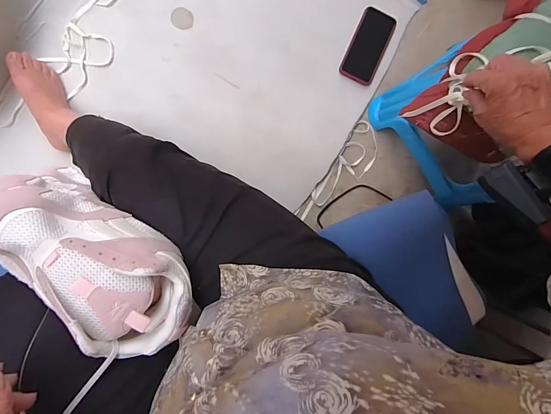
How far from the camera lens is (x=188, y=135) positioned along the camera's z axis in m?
0.71

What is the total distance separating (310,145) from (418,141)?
0.745 ft

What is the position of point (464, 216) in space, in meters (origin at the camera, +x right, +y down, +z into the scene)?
(0.433, 0.021, 0.783)

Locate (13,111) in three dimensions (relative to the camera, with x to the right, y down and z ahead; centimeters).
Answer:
(-54.9, -20.1, 67.4)

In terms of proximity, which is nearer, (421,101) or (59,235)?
(59,235)

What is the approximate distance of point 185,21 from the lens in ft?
2.32

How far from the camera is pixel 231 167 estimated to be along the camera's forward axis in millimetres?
739

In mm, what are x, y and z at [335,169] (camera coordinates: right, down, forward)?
(137, -88, 772)

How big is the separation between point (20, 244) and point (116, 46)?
52.9 cm

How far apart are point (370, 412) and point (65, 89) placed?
78.3 centimetres

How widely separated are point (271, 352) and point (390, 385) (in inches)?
3.68

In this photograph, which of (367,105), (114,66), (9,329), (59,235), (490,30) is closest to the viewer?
(59,235)

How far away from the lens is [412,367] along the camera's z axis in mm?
213

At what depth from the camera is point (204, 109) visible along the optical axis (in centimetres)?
71.6

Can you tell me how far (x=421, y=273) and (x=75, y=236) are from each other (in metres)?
0.46

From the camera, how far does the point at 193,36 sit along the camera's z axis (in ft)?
2.34

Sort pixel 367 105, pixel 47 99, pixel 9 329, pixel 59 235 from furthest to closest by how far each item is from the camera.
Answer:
1. pixel 367 105
2. pixel 47 99
3. pixel 9 329
4. pixel 59 235

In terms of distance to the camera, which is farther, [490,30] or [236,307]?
[490,30]

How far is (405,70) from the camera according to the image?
787 millimetres

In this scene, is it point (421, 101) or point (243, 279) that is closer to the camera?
point (243, 279)

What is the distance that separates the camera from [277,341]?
27.4cm

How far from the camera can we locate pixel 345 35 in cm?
74.1

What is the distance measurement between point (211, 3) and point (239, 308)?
2.218ft
